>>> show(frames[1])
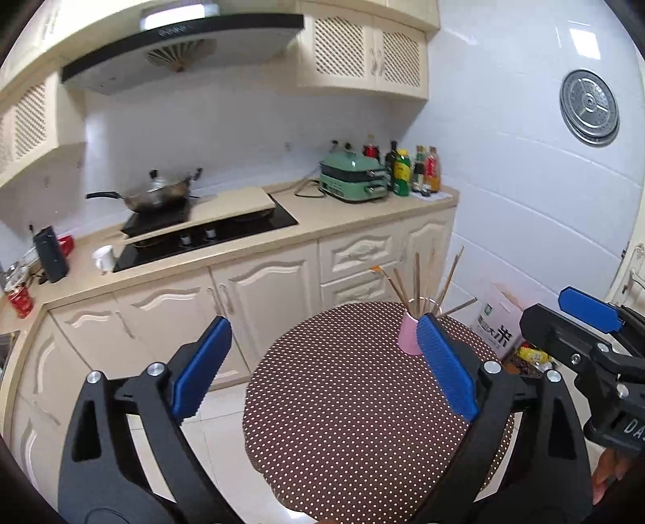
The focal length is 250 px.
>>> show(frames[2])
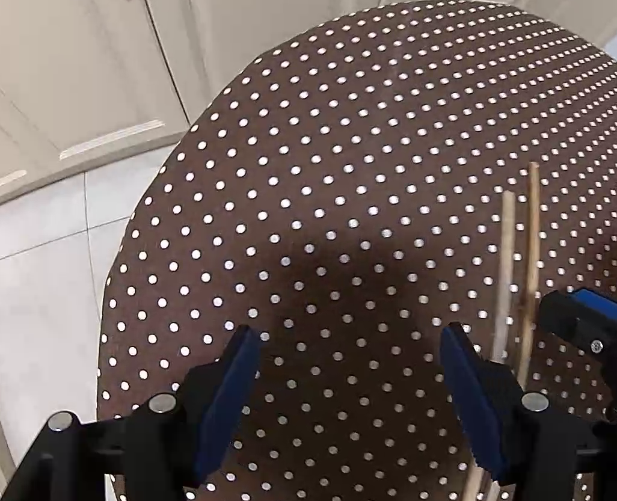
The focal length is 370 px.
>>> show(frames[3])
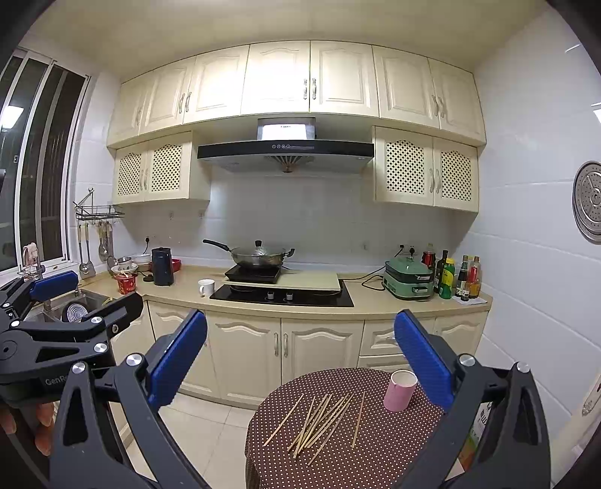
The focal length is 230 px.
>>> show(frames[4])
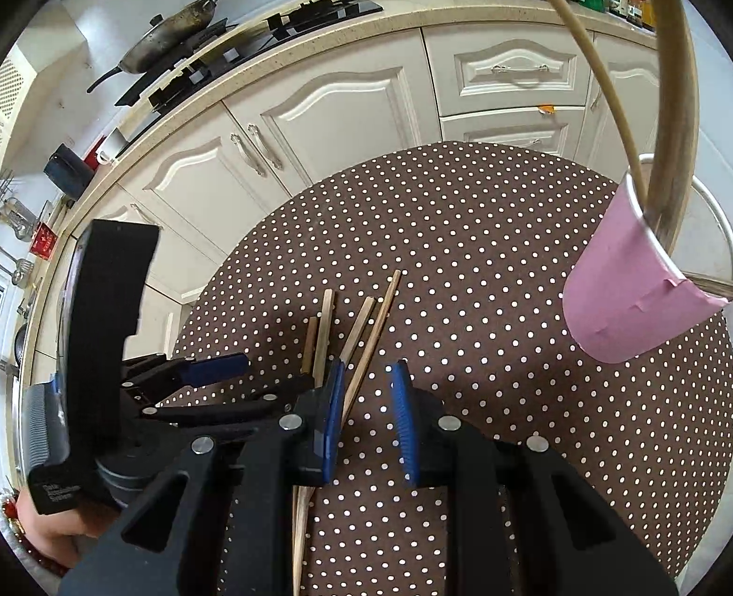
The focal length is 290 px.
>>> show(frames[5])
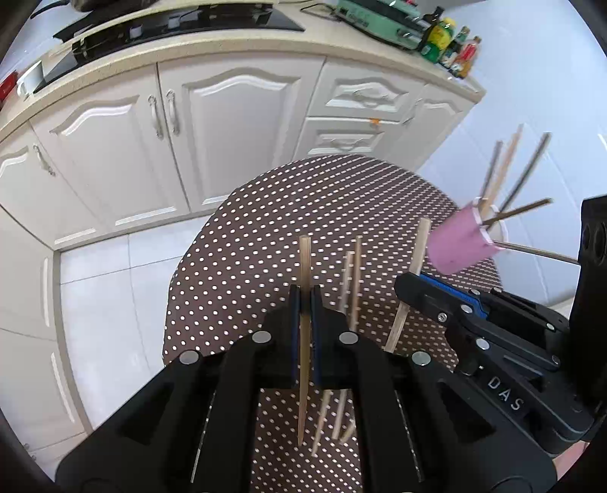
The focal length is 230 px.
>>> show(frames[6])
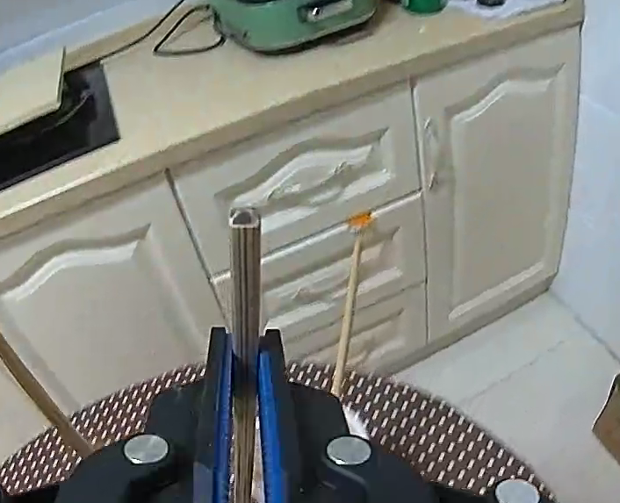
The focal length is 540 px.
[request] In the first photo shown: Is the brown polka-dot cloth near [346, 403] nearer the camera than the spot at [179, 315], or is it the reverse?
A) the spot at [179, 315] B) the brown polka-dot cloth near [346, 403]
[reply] B
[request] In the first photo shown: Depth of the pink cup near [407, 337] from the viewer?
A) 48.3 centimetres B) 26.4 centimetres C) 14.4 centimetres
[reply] A
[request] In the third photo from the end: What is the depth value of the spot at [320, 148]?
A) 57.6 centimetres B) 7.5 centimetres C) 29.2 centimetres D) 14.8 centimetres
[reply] A
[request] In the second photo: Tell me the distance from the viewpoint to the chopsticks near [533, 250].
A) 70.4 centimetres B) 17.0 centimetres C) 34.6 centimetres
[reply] B
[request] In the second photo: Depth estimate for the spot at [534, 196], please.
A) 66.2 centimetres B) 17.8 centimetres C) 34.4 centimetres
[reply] B
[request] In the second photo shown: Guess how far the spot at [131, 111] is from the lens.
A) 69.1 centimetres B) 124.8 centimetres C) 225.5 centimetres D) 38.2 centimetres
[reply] A
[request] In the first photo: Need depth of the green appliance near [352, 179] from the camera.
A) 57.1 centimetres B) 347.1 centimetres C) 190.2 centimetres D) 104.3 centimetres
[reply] D
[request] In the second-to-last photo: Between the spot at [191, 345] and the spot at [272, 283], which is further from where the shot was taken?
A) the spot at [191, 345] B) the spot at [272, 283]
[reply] B
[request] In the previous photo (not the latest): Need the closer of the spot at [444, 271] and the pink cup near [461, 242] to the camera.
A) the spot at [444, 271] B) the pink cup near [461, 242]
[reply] B
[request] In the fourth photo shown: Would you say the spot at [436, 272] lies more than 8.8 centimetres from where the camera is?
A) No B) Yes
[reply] B
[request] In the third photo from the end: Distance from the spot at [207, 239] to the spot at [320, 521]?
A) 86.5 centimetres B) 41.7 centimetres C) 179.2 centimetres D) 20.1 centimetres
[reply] A
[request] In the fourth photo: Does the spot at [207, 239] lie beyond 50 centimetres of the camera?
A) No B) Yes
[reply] B
